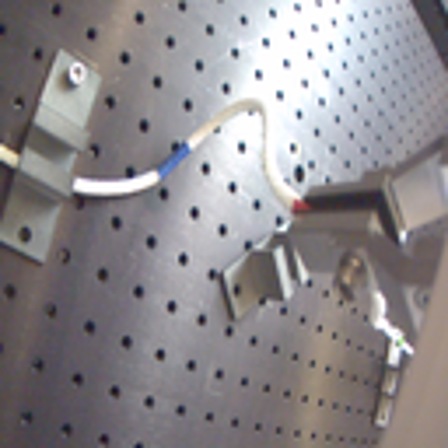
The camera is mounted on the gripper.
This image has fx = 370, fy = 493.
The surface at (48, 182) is 26 mm above the table.
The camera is 213 mm above the table.
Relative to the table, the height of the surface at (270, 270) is 20 mm.
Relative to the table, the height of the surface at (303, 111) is 0 mm.
